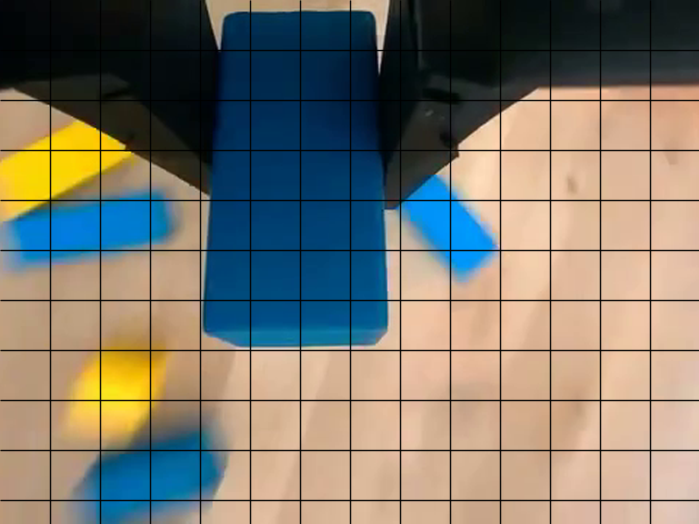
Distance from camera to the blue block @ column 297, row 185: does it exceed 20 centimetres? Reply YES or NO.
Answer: NO
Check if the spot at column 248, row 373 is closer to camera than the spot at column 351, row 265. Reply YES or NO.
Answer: NO
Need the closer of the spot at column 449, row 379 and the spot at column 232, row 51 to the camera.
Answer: the spot at column 232, row 51
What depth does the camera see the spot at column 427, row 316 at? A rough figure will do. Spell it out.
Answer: twenty-four centimetres
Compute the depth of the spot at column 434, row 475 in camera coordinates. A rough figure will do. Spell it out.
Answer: twenty-six centimetres
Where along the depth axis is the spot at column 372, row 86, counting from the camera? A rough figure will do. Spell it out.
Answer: nine centimetres
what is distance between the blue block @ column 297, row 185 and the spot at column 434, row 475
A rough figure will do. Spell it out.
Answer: twenty-three centimetres
